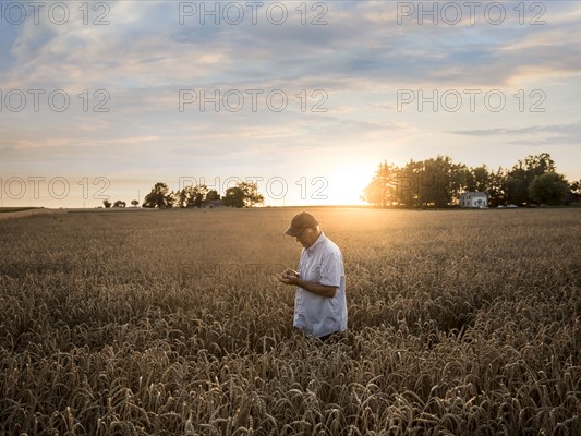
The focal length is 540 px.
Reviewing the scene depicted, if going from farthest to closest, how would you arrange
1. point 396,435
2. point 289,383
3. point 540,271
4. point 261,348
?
point 540,271
point 261,348
point 289,383
point 396,435

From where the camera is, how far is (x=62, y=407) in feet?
17.0

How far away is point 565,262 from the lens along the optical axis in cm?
1539

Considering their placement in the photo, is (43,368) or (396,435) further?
(43,368)

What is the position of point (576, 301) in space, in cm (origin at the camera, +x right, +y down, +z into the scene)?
(517, 151, 990)

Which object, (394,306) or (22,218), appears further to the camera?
(22,218)

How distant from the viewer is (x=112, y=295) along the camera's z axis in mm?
10243

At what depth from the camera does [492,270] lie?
14651 millimetres

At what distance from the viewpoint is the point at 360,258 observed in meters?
17.6

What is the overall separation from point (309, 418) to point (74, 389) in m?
2.15

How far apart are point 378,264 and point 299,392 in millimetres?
11702

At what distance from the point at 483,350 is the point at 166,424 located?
3534 mm

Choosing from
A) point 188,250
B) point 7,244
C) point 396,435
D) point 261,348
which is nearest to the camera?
point 396,435

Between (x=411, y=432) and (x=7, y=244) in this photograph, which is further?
(x=7, y=244)

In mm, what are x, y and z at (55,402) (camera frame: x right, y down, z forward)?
(-2262, 1776, 5202)

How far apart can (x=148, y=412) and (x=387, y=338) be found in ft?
11.6

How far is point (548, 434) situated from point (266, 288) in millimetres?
7237

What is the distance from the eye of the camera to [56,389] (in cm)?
539

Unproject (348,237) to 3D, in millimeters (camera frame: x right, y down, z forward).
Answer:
(3256, 1080, 30687)

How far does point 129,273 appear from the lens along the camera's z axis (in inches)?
595

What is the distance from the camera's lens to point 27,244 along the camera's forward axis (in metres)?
26.7

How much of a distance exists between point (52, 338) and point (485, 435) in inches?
227

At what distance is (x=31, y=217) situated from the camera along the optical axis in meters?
78.3
